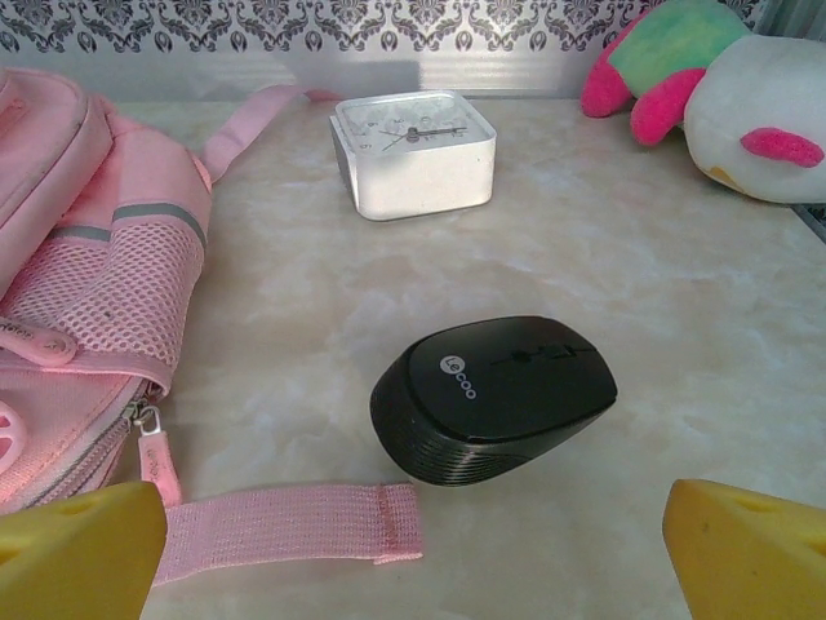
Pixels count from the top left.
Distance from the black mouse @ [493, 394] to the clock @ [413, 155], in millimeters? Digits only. 155
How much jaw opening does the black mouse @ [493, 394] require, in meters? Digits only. 0.057
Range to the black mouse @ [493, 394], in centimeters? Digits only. 18.0
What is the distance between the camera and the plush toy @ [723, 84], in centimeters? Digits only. 29.5
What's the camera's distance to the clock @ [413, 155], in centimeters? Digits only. 28.0
